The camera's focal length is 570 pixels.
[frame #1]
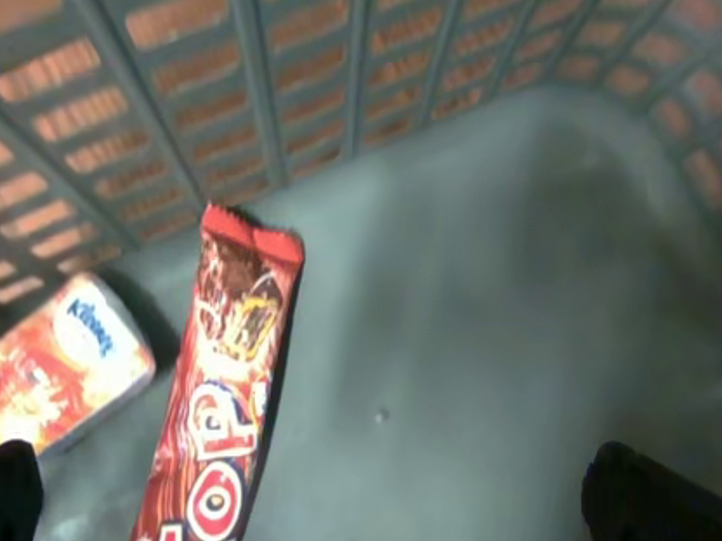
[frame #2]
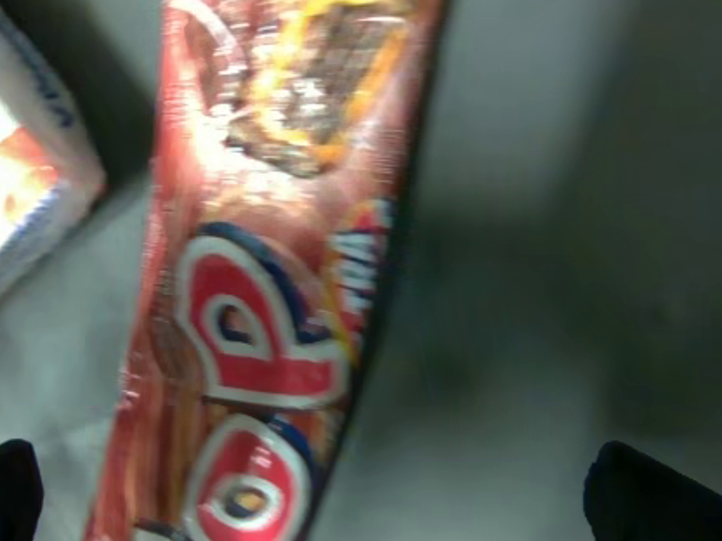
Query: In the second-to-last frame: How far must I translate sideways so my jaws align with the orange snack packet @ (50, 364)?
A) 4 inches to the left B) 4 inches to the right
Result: A
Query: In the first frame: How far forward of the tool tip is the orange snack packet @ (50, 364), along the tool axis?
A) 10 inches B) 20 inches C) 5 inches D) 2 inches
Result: C
